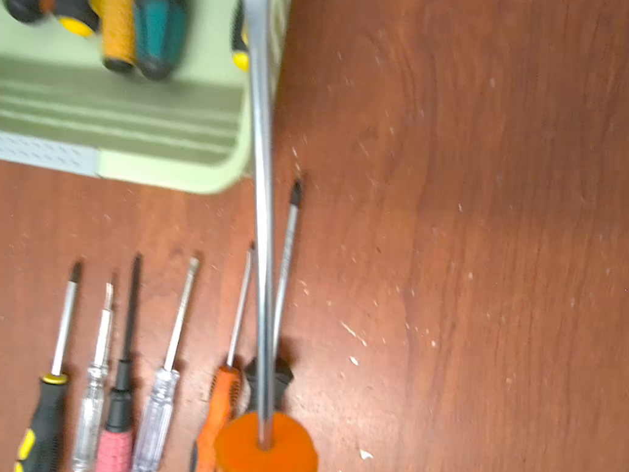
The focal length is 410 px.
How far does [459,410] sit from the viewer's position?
9.63 inches

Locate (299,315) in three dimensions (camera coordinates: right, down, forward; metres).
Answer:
(-0.011, 0.046, 0.246)

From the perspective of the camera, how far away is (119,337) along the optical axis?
9.96 inches

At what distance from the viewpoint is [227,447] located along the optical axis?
7.1 cm

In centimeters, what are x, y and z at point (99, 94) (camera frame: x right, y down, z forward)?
(-13.5, -8.1, 25.0)

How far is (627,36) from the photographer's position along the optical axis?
0.24m

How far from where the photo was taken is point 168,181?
0.544ft

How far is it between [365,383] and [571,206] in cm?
14.5

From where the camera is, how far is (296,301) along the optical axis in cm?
24.6

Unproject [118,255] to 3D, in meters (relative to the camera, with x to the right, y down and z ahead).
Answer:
(-0.127, 0.012, 0.252)

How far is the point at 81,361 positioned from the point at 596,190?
12.69 inches

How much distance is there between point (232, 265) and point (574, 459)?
0.23 m

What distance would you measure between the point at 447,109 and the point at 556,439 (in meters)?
0.19

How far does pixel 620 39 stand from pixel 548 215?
0.287 ft

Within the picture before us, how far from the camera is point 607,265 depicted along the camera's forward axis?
24.0 cm

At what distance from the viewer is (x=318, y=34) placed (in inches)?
9.59

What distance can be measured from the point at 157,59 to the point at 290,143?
8.4 cm

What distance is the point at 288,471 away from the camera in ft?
0.22
